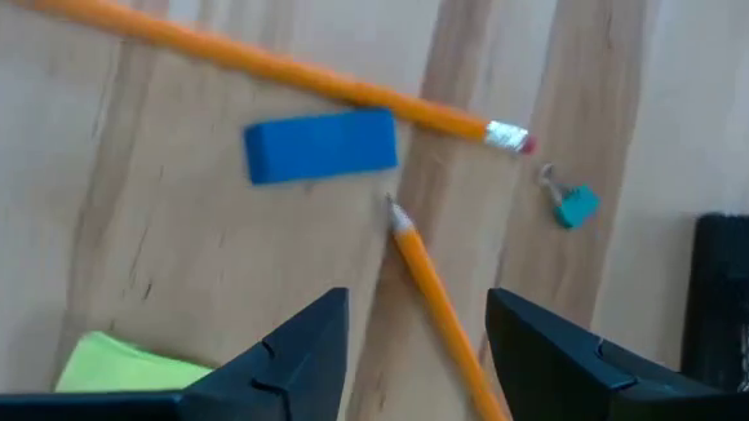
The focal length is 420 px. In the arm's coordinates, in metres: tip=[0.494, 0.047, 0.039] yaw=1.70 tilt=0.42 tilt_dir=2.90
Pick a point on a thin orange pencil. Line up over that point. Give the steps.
Thin orange pencil: at (447, 329)
Where the gripper would land: (395, 287)
Offset right in the picture ≈ 0.018 m
Offset up in the picture ≈ -0.015 m
Picture right, in the arm's axes = (cos(yaw), sin(yaw)) = (cos(1.70), sin(1.70)) = (-0.129, 0.992)
Picture up, in the arm's axes = (-sin(yaw), cos(yaw)) = (-0.992, -0.129)
Move = offset right × picture right + offset up × picture up = 0.018 × (-0.129, 0.992) + (-0.015) × (-0.992, -0.129) = (0.013, 0.020) m
Target = tip + move = (0.494, 0.047) + (0.013, 0.020) = (0.507, 0.067) m
Length of the move = √(0.013² + 0.020²) = 0.024 m
Already lined up (within 0.02 m)? 0.024 ≥ 0.02, so no
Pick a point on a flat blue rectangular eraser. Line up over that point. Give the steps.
Flat blue rectangular eraser: at (322, 145)
Where the gripper would land: (395, 287)
Offset right in the picture ≈ -0.026 m
Offset up in the picture ≈ 0.047 m
Picture right, in the arm's axes = (cos(yaw), sin(yaw)) = (cos(1.70), sin(1.70)) = (-0.129, 0.992)
Picture up, in the arm's axes = (-sin(yaw), cos(yaw)) = (-0.992, -0.129)
Move = offset right × picture right + offset up × picture up = -0.026 × (-0.129, 0.992) + 0.047 × (-0.992, -0.129) = (-0.043, -0.032) m
Target = tip + move = (0.494, 0.047) + (-0.043, -0.032) = (0.451, 0.015) m
Length of the move = √((-0.043)² + (-0.032)²) = 0.054 m
Already lined up (within 0.02 m)? 0.054 ≥ 0.02, so no
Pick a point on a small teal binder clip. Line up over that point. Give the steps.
Small teal binder clip: at (574, 203)
Where the gripper would land: (395, 287)
Offset right in the picture ≈ 0.068 m
Offset up in the picture ≈ 0.032 m
Picture right, in the arm's axes = (cos(yaw), sin(yaw)) = (cos(1.70), sin(1.70)) = (-0.129, 0.992)
Picture up, in the arm's axes = (-sin(yaw), cos(yaw)) = (-0.992, -0.129)
Move = offset right × picture right + offset up × picture up = 0.068 × (-0.129, 0.992) + 0.032 × (-0.992, -0.129) = (-0.041, 0.063) m
Target = tip + move = (0.494, 0.047) + (-0.041, 0.063) = (0.453, 0.110) m
Length of the move = √((-0.041)² + 0.063²) = 0.075 m
Already lined up (within 0.02 m)? 0.075 ≥ 0.02, so no
